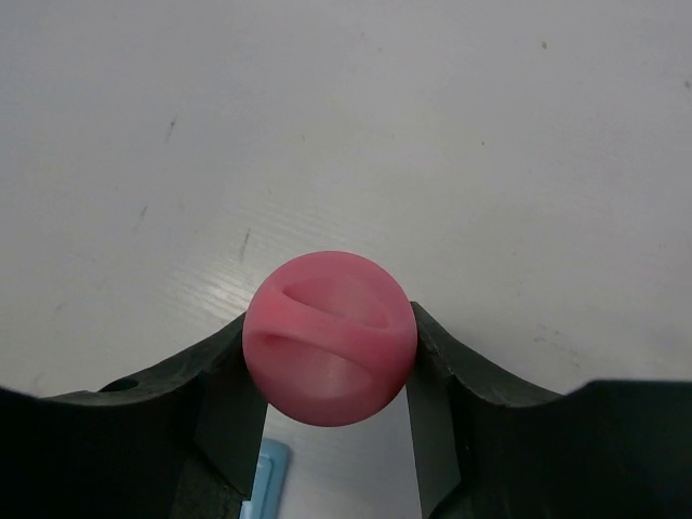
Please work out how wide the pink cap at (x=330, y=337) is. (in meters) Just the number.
0.043
